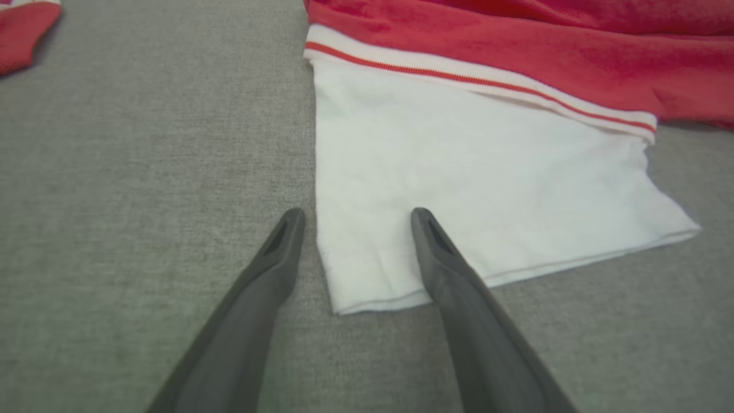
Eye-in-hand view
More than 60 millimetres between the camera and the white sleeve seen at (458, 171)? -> yep
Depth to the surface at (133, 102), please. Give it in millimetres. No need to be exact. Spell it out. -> one hundred twenty-two millimetres
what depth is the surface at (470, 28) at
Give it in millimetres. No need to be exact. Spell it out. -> one hundred thirty-seven millimetres
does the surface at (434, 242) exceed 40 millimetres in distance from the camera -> yep
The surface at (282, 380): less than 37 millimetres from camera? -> nope
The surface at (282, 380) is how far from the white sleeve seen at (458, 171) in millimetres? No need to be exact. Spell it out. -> ninety-one millimetres
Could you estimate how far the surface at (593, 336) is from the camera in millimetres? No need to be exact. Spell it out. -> eighty-six millimetres
